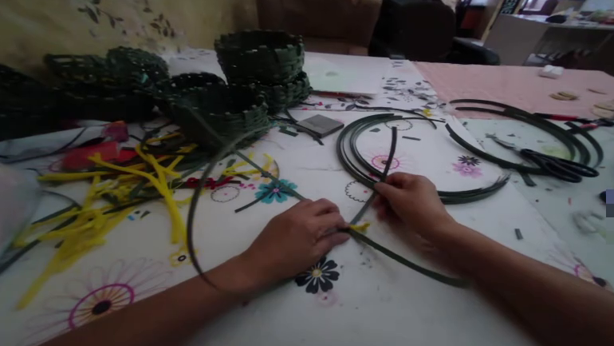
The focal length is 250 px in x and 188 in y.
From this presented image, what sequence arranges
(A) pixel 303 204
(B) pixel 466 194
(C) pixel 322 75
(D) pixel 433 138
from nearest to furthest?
(A) pixel 303 204
(B) pixel 466 194
(D) pixel 433 138
(C) pixel 322 75

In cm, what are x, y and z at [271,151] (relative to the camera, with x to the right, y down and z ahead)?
(-6.6, -5.6, 49.6)

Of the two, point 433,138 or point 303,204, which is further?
point 433,138

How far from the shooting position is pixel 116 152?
1.654 feet

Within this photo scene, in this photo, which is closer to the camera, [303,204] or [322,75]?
[303,204]

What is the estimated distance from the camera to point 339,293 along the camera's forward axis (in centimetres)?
29.1

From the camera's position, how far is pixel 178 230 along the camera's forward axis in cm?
36.5

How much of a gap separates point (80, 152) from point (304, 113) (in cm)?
43.4

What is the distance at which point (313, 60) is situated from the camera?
876 mm

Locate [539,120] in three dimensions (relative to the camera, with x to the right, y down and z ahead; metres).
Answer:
(0.609, -0.176, 0.548)

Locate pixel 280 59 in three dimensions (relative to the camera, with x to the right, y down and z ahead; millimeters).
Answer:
(-52, -305, 485)

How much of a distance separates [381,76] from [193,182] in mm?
733

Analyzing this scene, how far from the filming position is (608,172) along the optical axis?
1.348 ft

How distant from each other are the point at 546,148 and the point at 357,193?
46.2cm

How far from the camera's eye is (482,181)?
39.2 centimetres

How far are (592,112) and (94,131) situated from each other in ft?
4.071

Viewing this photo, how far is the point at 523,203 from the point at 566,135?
0.346m

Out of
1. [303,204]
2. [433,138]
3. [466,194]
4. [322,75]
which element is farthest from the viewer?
[322,75]

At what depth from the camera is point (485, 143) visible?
19.40 inches

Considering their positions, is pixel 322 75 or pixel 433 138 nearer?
pixel 433 138

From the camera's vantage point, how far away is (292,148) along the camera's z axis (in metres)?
0.499

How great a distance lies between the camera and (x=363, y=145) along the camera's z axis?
49.1 centimetres

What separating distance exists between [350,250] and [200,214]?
21.8 cm
